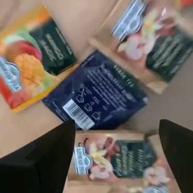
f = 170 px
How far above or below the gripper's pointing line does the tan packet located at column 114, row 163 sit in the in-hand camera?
down: 5.9 centimeters
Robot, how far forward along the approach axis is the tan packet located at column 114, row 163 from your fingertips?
approx. 3.7 centimeters
